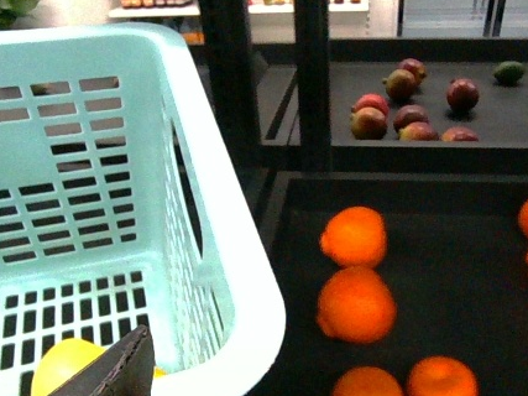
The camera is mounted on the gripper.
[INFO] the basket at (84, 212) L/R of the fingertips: left
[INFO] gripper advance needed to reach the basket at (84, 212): 0.27m
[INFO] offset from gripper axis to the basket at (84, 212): 0.19m left, 0.11m down
